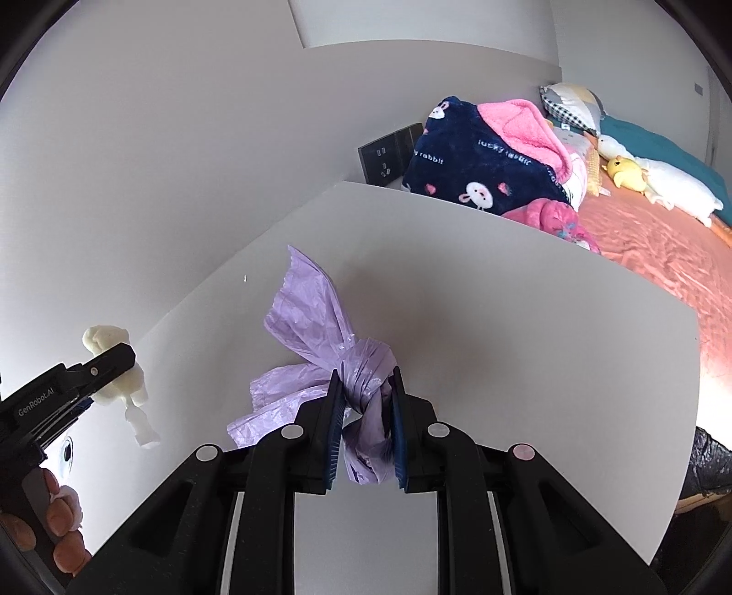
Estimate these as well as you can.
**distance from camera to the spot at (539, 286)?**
Approx. 0.19 m.

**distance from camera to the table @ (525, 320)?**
Approx. 0.18 m.

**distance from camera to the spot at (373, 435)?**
Approx. 0.10 m.

